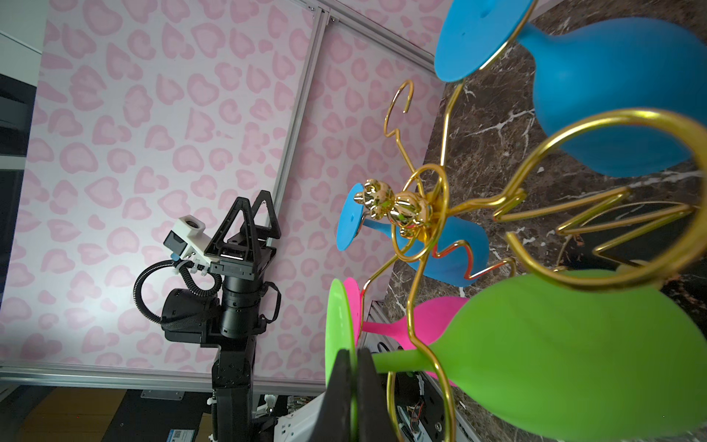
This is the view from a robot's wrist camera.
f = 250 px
Query: Find the distance between pixel [315, 159] and the camera. Roughly is fine. Reply in plain English.
Result: Around 733 millimetres.
Query: How far away does pixel [279, 323] sit from the point where this was shot? Roughly is fine. Reply in plain English.
Result: The camera is 777 millimetres from pixel [279, 323].
Query: Which is more close to camera, pixel [268, 130] or pixel [210, 263]? Reply in plain English.
Result: Pixel [210, 263] is nearer the lens.
Query: What's the range from the camera to pixel [363, 262]? Roughly is fine. Reply in plain English.
Result: Roughly 821 millimetres from the viewpoint.
Query: Where along the depth axis is pixel [99, 47], counting from the camera? Roughly is fine. Reply in plain English.
Result: That's 568 millimetres.
Query: What's the depth of pixel [170, 287] in this frame? Roughly is fine. Reply in plain English.
Result: Maybe 680 millimetres.
